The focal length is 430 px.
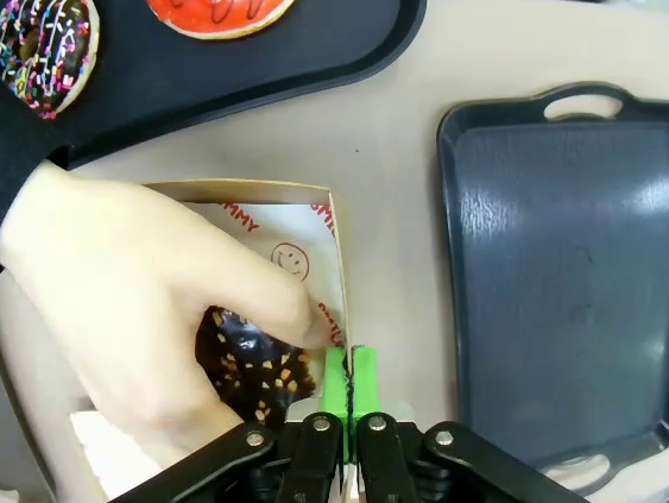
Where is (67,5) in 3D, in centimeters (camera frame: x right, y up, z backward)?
(-24.5, 22.5, -29.4)

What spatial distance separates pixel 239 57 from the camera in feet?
1.08

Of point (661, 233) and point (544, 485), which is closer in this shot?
point (544, 485)

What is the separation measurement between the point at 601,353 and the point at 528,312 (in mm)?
105

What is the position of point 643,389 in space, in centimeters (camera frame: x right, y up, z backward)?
(34.2, -15.2, -37.4)

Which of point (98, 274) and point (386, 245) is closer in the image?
point (98, 274)

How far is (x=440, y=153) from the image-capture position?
1.030 ft

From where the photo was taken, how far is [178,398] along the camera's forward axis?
15.1cm

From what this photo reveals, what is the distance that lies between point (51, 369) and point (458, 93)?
48.5 cm

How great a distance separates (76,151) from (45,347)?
20.9 centimetres

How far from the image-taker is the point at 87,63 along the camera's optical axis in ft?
1.03

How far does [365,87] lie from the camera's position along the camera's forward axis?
0.34 m

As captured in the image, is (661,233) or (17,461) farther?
(17,461)

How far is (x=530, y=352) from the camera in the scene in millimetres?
364

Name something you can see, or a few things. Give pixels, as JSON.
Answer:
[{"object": "shallow brown cardboard box", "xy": [284, 233]}, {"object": "dark chocolate ring donut", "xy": [252, 372]}]

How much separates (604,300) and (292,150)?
31.9 centimetres

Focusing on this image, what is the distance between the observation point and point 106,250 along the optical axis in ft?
0.49

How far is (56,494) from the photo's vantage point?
16.21 inches
